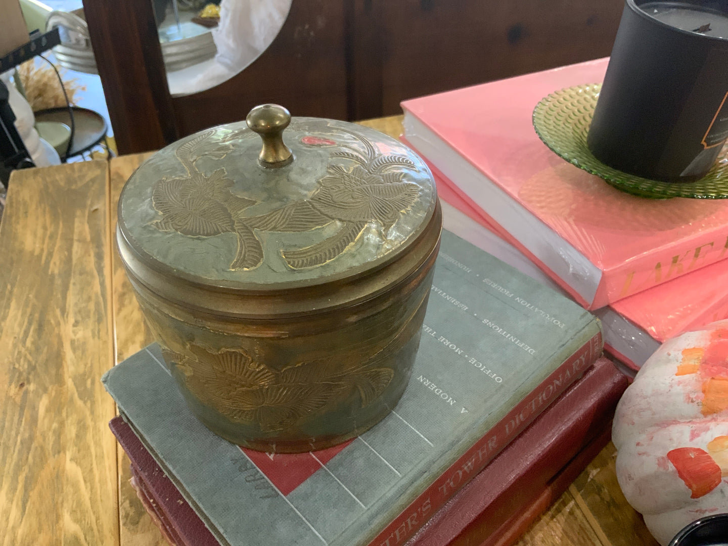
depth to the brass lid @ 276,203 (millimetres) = 341
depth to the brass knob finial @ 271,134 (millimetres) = 347
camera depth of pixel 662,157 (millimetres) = 473
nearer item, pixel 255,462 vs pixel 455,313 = pixel 255,462
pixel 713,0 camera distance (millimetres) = 471
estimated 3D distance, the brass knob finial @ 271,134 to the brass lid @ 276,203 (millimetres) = 32
